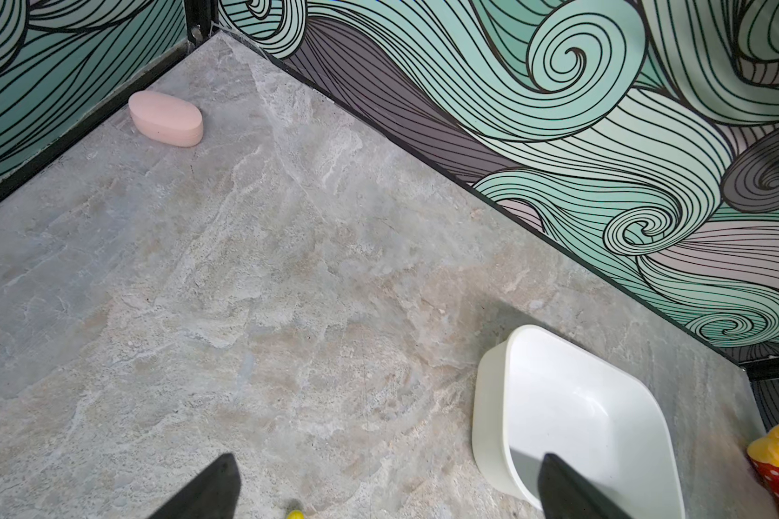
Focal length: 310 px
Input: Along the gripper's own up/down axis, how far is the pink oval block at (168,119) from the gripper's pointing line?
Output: up by 8.6 centimeters
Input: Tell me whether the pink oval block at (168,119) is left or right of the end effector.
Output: left
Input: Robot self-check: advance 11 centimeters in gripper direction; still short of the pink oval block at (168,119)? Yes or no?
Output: yes
